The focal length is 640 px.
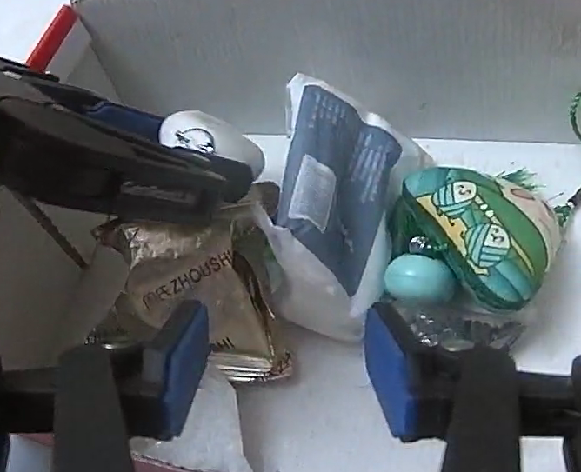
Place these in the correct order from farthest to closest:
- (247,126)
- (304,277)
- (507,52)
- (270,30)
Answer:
(247,126), (270,30), (507,52), (304,277)

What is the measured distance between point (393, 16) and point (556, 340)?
16.6cm

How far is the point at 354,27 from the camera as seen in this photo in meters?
0.29

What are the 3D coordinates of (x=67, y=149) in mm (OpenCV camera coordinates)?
(-64, -24, 178)

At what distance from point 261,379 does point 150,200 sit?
0.381 feet

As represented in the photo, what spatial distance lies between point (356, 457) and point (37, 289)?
0.18 metres

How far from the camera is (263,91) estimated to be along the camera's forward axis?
1.138 ft

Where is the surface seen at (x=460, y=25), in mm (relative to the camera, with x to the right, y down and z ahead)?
(78, -95, 277)

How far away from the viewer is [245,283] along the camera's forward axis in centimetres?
29.5

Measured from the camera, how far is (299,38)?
1.019 ft

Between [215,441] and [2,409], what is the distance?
0.19 m

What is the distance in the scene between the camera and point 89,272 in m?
0.35

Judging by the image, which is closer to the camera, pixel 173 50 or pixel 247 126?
pixel 173 50

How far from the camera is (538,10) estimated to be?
10.14 inches

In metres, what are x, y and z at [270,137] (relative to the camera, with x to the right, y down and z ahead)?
(-0.012, -0.057, 0.375)

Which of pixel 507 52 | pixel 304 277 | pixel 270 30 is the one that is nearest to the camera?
pixel 304 277

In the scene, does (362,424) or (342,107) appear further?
(342,107)

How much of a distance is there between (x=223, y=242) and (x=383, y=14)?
0.13 meters

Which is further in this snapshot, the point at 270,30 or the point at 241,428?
the point at 270,30

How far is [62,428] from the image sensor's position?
0.239ft

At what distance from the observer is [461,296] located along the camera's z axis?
0.27 metres

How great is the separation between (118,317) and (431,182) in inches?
6.00

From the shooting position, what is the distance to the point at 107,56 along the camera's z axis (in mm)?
349
